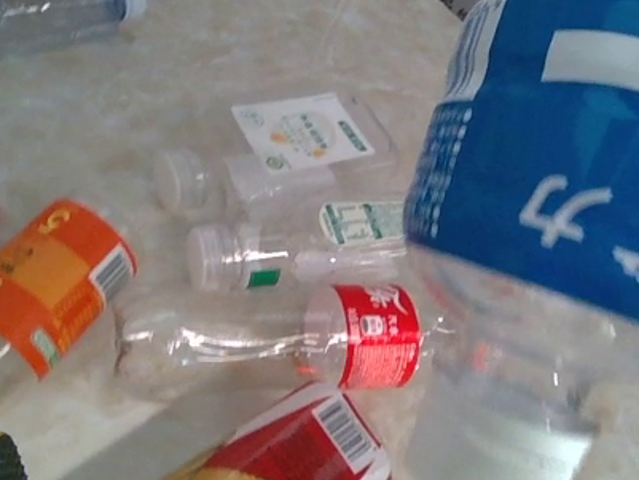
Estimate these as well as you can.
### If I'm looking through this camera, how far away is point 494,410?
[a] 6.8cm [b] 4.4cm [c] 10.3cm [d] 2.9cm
[c] 10.3cm

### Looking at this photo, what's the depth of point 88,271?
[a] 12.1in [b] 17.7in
[a] 12.1in

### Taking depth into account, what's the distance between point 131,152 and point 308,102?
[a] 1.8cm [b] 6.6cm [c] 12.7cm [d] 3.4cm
[c] 12.7cm

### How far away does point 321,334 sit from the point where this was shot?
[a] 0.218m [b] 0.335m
[b] 0.335m

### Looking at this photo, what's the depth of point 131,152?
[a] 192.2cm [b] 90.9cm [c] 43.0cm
[c] 43.0cm

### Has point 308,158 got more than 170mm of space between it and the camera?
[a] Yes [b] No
[a] Yes

